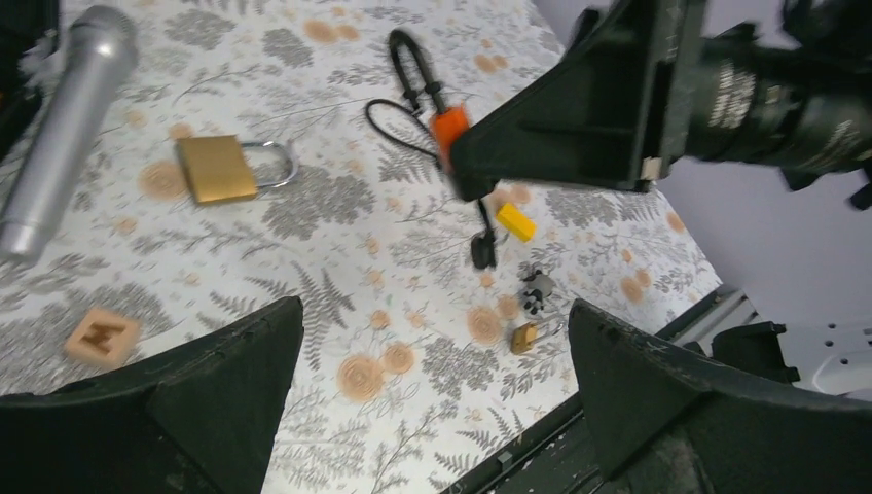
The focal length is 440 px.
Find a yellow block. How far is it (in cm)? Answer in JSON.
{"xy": [513, 220], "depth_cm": 53.9}
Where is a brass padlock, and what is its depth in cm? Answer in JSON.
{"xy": [219, 175], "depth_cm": 38.4}
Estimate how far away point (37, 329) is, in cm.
29.3
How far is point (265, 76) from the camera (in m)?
0.48
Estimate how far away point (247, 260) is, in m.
0.38
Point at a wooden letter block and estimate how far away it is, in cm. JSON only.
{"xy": [104, 339], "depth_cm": 28.3}
